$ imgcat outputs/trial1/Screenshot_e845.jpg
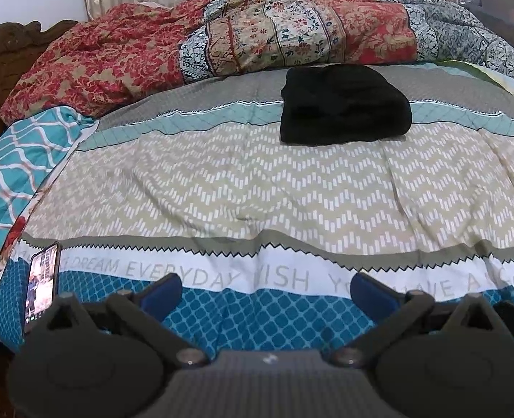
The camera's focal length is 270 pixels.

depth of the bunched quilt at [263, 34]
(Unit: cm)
57.3 cm
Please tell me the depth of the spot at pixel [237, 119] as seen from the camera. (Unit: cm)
47.6 cm
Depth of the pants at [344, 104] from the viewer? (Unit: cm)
36.3 cm
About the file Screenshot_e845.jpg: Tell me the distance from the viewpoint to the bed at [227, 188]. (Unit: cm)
34.1 cm
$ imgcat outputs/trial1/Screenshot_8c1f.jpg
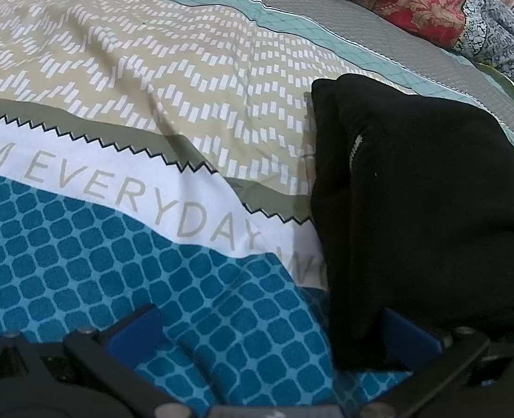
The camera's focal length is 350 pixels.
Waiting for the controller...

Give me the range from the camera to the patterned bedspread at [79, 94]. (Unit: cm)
19.2 cm
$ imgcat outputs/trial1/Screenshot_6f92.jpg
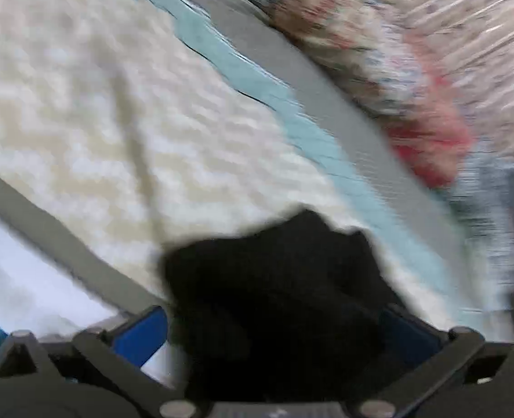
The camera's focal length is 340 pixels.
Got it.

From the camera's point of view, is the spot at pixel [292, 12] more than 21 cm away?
Yes
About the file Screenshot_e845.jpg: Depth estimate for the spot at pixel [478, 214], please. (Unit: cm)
23.3 cm
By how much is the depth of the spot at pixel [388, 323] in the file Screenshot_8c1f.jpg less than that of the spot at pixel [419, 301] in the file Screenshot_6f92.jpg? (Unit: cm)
30.3 cm
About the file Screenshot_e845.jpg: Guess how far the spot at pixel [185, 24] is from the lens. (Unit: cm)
75.7 cm
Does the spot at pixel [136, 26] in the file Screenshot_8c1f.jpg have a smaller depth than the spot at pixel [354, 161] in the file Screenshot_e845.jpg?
Yes
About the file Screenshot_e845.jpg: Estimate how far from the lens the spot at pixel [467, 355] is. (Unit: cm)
4.5 cm
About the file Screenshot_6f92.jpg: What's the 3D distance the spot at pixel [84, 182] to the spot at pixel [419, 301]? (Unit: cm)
43.6 cm
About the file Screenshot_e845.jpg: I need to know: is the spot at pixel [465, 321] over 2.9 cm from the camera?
Yes
